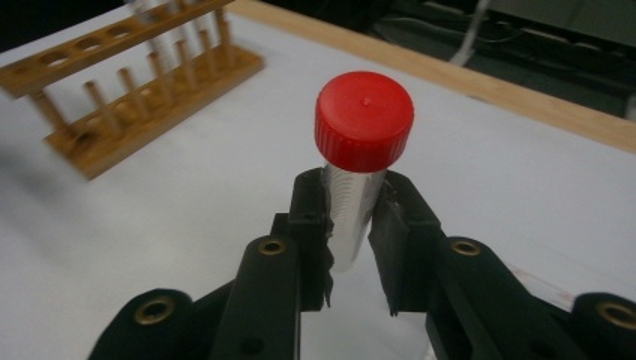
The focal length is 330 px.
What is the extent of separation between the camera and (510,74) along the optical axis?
5.067ft

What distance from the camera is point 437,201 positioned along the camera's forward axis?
11.48 inches

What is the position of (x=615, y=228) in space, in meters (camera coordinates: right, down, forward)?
(0.256, 0.042, 0.278)

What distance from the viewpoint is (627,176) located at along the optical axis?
316mm

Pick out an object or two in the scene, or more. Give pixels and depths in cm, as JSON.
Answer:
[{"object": "red screw cap", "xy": [363, 123], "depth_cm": 6.2}]

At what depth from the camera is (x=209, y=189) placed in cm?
29.4

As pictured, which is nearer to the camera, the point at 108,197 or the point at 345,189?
the point at 345,189

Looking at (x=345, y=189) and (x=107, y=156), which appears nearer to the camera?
(x=345, y=189)

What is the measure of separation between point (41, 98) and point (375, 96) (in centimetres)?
31.8

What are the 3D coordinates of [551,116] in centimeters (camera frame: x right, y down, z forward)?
(29.4, -8.0, 40.7)

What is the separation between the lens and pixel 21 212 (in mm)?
271

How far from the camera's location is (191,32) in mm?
475

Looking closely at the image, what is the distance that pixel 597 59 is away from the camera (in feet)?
5.390

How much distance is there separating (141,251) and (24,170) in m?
0.157

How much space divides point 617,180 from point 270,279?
391 mm

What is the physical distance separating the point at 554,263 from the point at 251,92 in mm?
341

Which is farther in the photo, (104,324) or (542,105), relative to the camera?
(542,105)

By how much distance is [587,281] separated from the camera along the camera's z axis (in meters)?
0.247
